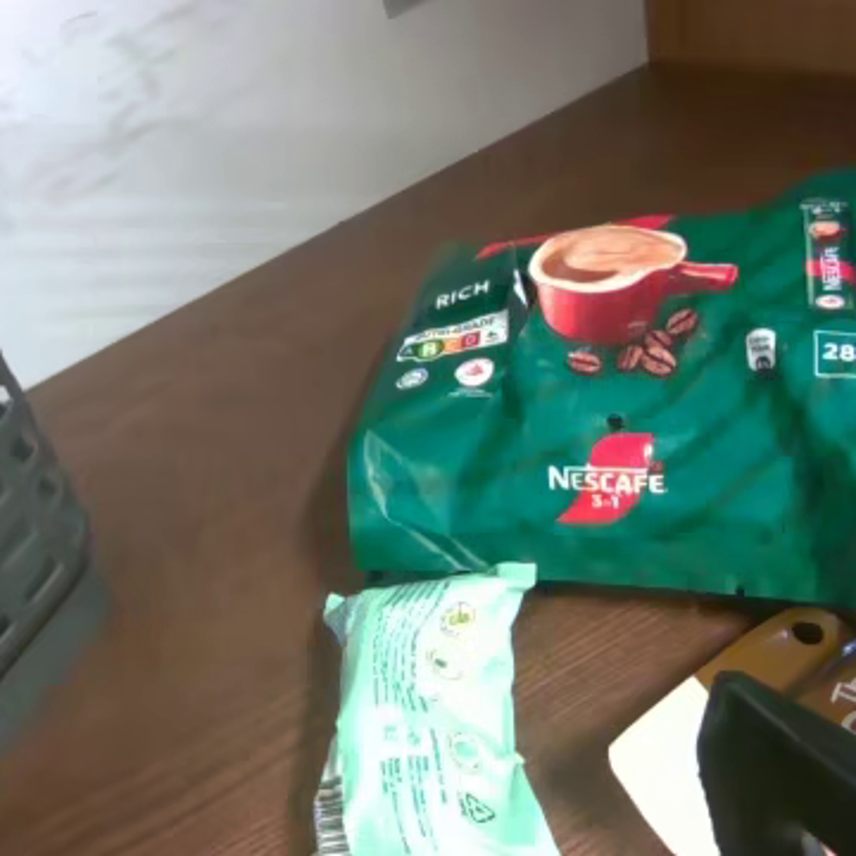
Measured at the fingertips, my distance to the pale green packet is 5 inches.
